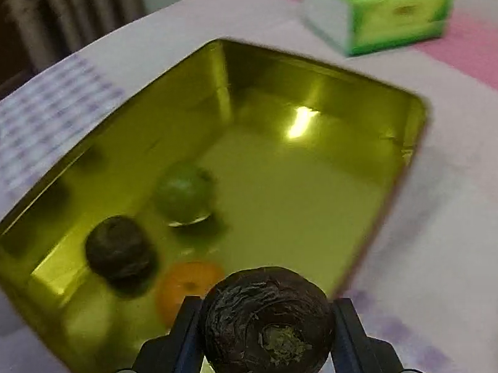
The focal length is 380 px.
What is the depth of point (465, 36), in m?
0.363
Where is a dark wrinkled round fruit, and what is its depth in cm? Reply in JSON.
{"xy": [265, 323], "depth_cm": 10.0}
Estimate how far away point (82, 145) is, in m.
0.217
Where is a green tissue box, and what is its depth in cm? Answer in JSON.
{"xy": [365, 9], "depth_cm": 29.7}
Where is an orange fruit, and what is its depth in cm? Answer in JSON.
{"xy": [183, 279], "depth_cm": 17.8}
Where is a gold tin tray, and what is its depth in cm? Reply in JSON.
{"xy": [307, 148], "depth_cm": 26.0}
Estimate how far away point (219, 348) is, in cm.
9.9
